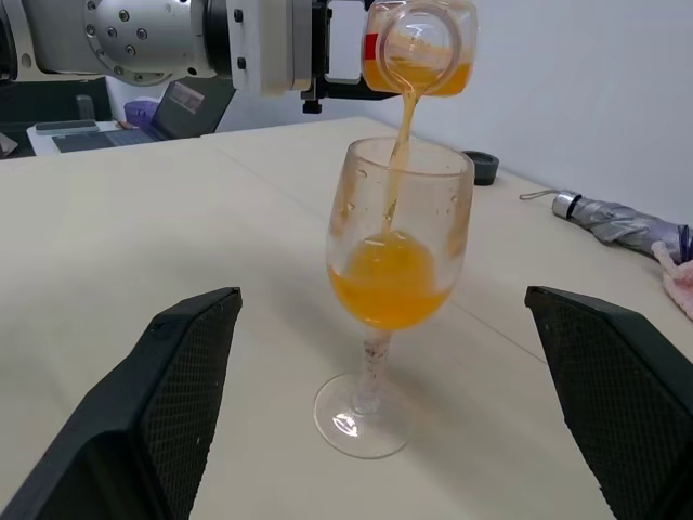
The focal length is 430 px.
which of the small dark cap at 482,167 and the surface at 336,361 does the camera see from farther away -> The small dark cap at 482,167
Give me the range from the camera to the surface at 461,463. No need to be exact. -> ~250 mm
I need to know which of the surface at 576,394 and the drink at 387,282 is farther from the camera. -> The drink at 387,282
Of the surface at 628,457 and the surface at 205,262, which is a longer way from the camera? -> The surface at 205,262
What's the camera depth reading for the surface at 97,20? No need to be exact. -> ~228 mm
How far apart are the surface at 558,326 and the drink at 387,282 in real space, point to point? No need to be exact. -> ~111 mm
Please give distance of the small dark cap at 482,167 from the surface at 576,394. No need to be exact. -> ~610 mm
